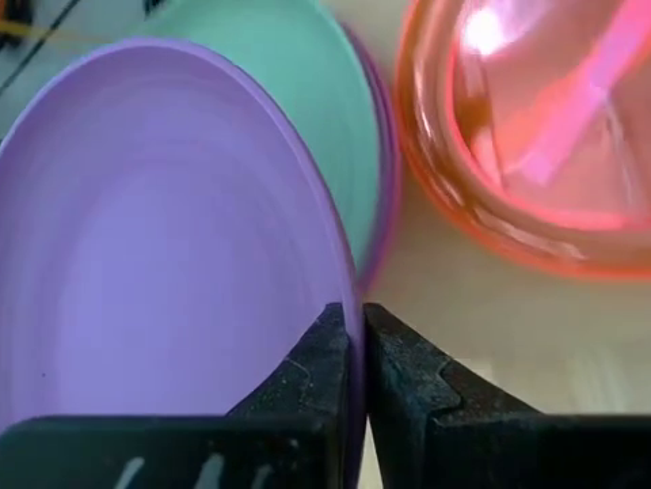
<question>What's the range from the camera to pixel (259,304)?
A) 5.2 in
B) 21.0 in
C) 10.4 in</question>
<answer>A) 5.2 in</answer>
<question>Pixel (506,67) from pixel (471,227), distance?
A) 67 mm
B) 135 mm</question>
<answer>A) 67 mm</answer>
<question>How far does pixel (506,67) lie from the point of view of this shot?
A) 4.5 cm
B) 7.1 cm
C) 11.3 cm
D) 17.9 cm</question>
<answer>D) 17.9 cm</answer>
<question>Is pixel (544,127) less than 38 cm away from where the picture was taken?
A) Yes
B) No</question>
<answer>A) Yes</answer>
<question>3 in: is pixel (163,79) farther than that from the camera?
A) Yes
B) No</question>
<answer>A) Yes</answer>
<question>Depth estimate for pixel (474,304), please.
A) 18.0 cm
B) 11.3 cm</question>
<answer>A) 18.0 cm</answer>
